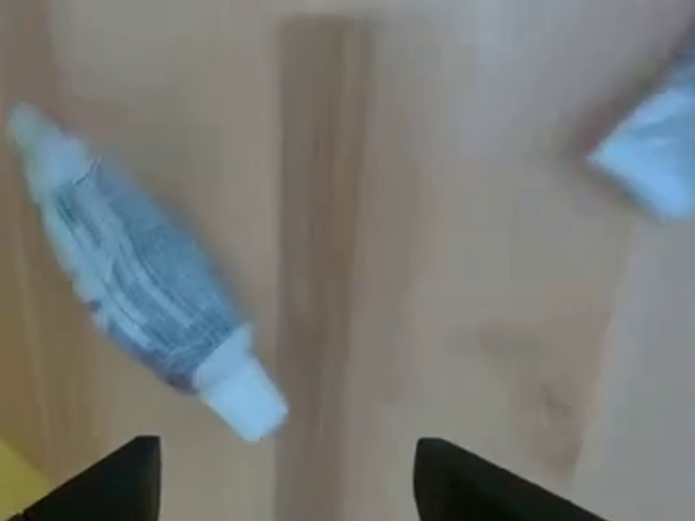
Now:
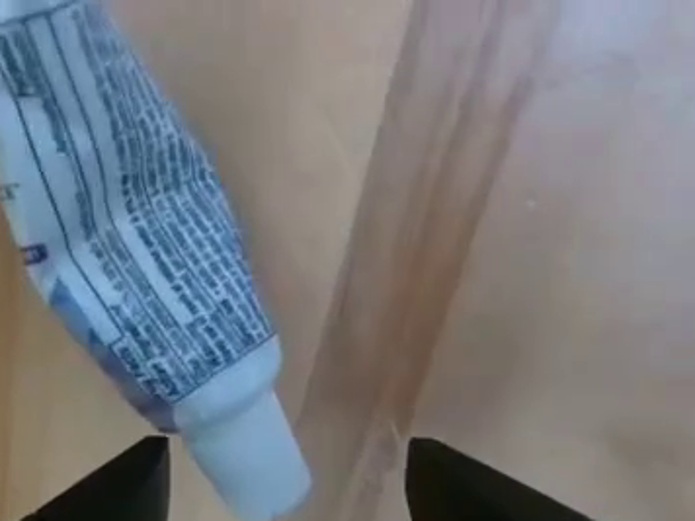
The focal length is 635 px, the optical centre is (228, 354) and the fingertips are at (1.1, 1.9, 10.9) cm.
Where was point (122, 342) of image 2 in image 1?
[153, 345]
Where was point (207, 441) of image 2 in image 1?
[215, 394]
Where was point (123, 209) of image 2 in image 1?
[139, 267]
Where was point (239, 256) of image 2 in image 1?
[214, 279]
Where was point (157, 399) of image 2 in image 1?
[179, 374]
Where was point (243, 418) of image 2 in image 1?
[235, 375]
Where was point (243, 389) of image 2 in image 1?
[232, 357]
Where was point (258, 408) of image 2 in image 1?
[244, 367]
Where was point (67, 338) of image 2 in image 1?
[120, 352]
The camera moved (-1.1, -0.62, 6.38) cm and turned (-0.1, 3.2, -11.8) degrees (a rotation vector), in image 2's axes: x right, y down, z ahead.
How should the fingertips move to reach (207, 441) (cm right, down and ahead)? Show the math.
Same point in image 1: (215, 394)
Lens distortion: small
Without the rotation = (215, 394) rotated by (0.1, -3.2, 11.8) degrees = (172, 386)
Parallax in y = 386 - 441 = -55 px
Pixels from centre = 386 - 354 = 32 px
Depth = (focal length * move down - pixels from centre * move ahead) / parallax = (635 * (-0.62) - 32 * 6.38) / (-55) = (-393.7 - 204.16) / (-55) = -597.86 / (-55) = 10.9 cm
Right of the camera = (x - centre x) * depth / focal length = (207 - 228) * 10.9 / 635 = -0.4 cm
Down from the camera = (y - centre y) * depth / focal length = (441 - 354) * 10.9 / 635 = 1.5 cm
From the fingertips = (right, down, depth) - fingertips = (-0.4, 1.5, 10.9) - (1.1, 1.9, 10.9) = (-1.5, -0.4, 0.0) cm
Between the fingers? yes
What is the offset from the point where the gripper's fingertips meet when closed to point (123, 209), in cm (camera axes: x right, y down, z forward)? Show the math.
Same point in image 1: (139, 267)
Lens distortion: small
Without the rotation = (139, 267) rotated by (0.1, -3.2, 11.8) degrees = (123, 245)
Parallax in y = 245 - 209 = 36 px
Pixels from centre = 245 - 354 = -109 px
Depth = (focal length * move down - pixels from centre * move ahead) / parallax = (635 * (-0.62) - (-109) * 6.38) / 36 = (-393.7 - (-695.42)) / 36 = 301.72 / 36 = 8.4 cm
Right of the camera = (x - centre x) * depth / focal length = (123 - 228) * 8.4 / 635 = -1.4 cm
Down from the camera = (y - centre y) * depth / focal length = (209 - 354) * 8.4 / 635 = -1.9 cm
From the fingertips = (right, down, depth) - fingertips = (-1.4, -1.9, 8.4) - (1.1, 1.9, 10.9) = (-2.5, -3.8, -2.5) cm
Between the fingers? no
